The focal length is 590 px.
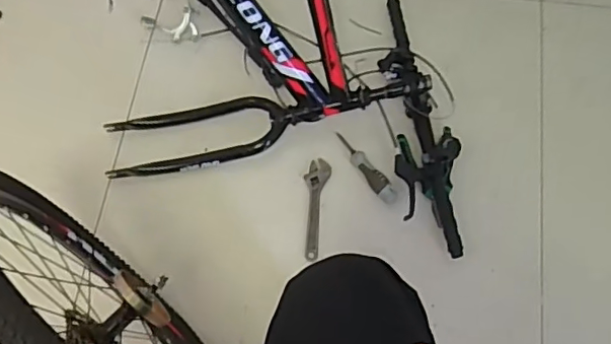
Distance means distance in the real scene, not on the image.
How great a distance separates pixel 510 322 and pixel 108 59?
89.1 cm

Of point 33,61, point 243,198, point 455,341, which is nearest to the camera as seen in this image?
point 455,341

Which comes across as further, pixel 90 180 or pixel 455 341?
pixel 90 180

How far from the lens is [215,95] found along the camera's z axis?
1124 millimetres

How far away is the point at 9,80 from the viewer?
46.11 inches

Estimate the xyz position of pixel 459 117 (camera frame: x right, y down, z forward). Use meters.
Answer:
(0.284, -0.098, 1.082)

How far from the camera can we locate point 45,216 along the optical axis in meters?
0.855

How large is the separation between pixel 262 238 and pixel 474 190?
1.266 feet

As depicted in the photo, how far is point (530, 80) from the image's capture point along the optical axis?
3.596 ft

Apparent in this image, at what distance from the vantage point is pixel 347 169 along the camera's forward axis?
41.87 inches

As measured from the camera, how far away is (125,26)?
3.921ft

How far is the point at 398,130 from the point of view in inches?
42.61

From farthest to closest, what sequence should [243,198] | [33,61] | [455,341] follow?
[33,61]
[243,198]
[455,341]

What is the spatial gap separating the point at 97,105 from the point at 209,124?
22.6cm

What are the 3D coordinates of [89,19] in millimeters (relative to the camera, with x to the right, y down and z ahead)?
(-431, -301, 1200)

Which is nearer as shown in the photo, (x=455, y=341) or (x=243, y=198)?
(x=455, y=341)

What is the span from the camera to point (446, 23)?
1175 mm

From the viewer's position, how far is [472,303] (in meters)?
0.964

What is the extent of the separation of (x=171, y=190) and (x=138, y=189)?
6.4 centimetres

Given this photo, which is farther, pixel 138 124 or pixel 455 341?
pixel 138 124

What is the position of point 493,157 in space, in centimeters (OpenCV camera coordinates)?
(34.0, -2.3, 105.2)

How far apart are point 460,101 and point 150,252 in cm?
62.7

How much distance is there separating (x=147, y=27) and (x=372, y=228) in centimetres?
60.5
